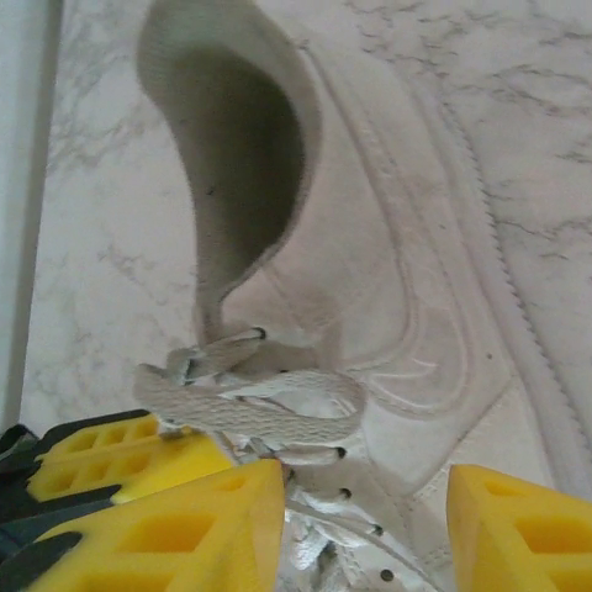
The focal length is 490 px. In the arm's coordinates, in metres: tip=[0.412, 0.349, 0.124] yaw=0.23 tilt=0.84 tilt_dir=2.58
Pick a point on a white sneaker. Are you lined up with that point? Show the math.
White sneaker: pixel (376, 285)
Going straight down, the gripper lands at: (502, 444)
Gap right in the picture ≈ -0.020 m
Gap up in the picture ≈ 0.045 m
Picture right, in the arm's axes = (cos(yaw), sin(yaw)) = (cos(0.23), sin(0.23)) = (0.974, 0.228)
Picture up, in the arm's axes = (-sin(yaw), cos(yaw)) = (-0.228, 0.974)
Move = gap right * picture right + gap up * picture up = -0.020 * (0.974, 0.228) + 0.045 * (-0.228, 0.974) = (-0.030, 0.039) m
Goal = tip + move = (0.412, 0.349) + (-0.030, 0.039) = (0.382, 0.388) m
Distance to move = sqrt((-0.030)^2 + 0.039^2) = 0.049 m
Lined up (within 0.02 m)? 0.049 >= 0.02, so no
